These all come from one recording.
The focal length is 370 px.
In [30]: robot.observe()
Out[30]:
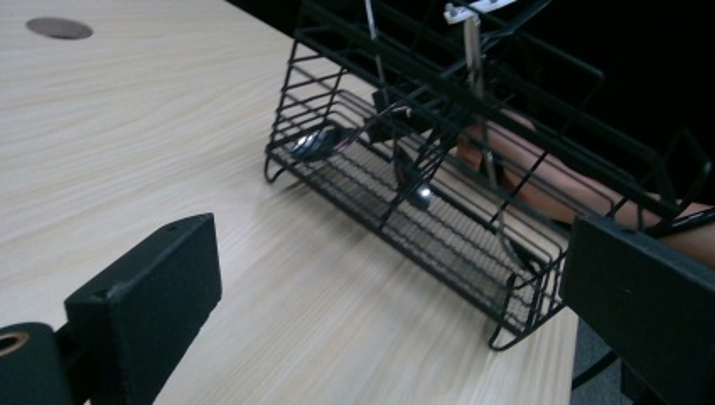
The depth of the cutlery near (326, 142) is 10.4in.
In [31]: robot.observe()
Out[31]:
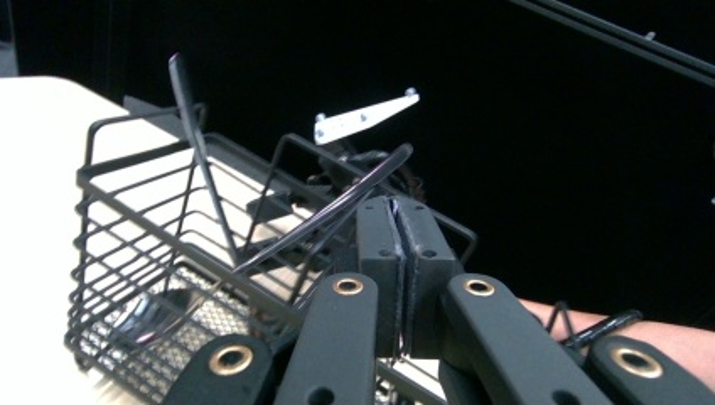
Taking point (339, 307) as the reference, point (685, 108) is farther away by 33.4in.
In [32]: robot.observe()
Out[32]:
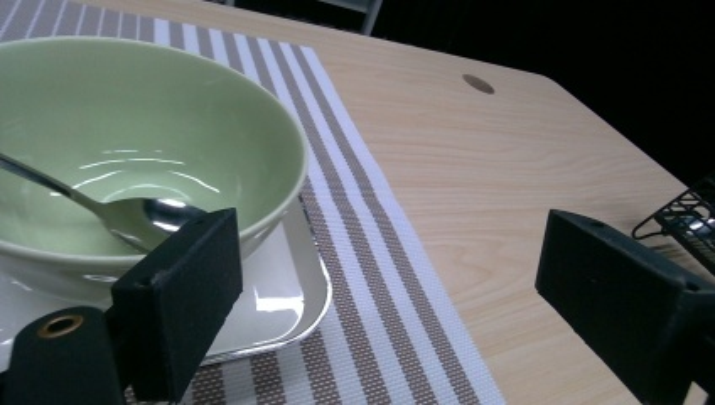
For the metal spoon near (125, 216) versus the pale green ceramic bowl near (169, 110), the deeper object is the pale green ceramic bowl.
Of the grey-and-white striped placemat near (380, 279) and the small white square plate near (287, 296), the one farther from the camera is the grey-and-white striped placemat.
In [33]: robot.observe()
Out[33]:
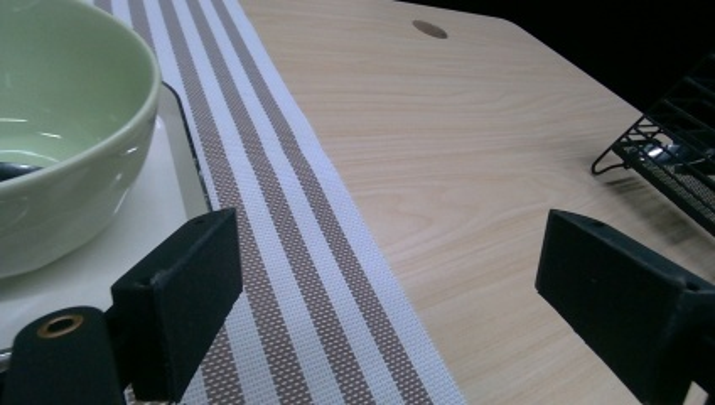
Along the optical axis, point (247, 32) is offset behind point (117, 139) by 8.4in.
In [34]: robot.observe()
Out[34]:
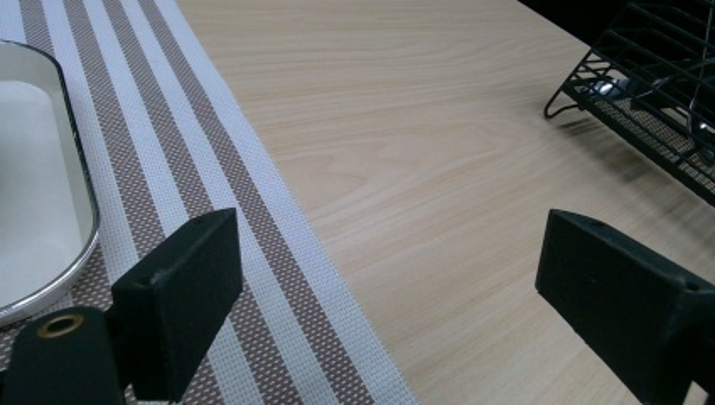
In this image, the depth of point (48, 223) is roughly 5.6in.
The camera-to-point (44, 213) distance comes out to 5.7in.
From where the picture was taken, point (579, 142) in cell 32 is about 19.0in away.
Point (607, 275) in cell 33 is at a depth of 3.0in.
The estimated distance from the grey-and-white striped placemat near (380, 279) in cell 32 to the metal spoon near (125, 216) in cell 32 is 5.0in.
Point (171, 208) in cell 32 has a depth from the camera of 5.9in.
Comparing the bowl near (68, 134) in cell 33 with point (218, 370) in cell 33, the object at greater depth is the bowl near (68, 134) in cell 33.
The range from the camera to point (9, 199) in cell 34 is 5.7in.
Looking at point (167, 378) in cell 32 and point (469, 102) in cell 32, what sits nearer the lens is point (167, 378) in cell 32.
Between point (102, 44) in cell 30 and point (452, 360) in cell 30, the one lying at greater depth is point (102, 44) in cell 30.
